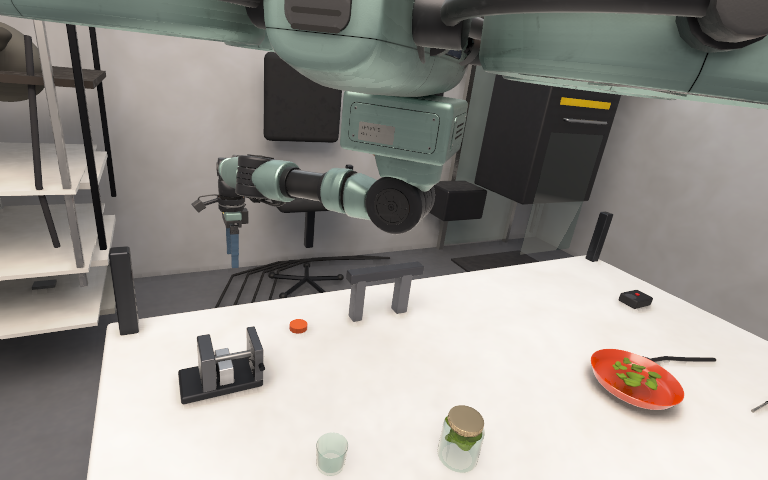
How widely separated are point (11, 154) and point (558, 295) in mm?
2773

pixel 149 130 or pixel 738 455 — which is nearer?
pixel 738 455

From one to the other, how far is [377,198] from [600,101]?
128.33 inches

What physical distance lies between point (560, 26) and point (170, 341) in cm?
146.6

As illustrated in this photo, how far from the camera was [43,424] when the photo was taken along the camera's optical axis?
6.200ft

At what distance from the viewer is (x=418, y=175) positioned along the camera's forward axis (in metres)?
0.621

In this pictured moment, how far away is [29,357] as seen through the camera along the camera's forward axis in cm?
226.0

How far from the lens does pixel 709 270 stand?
3458 mm

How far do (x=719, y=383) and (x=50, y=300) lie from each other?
9.578ft

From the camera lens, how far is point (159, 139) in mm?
2855

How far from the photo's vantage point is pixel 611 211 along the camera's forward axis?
164.17 inches

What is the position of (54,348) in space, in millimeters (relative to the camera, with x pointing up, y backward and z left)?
(-603, -2345, 1832)

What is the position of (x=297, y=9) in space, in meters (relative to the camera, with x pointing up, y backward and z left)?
(0.167, -0.305, 0.063)

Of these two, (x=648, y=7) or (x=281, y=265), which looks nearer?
(x=648, y=7)

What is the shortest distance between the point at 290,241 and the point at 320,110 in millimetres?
1153

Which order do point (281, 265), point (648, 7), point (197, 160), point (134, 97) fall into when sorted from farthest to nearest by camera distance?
point (281, 265), point (197, 160), point (134, 97), point (648, 7)

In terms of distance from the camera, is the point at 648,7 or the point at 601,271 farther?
the point at 601,271

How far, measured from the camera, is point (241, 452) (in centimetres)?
103.0

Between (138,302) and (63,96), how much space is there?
1349mm

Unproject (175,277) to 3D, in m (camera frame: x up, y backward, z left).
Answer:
(-0.285, -3.205, 1.585)

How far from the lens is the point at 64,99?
2544mm

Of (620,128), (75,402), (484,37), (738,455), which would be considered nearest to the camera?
(484,37)

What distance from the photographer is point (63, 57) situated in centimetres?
246.8
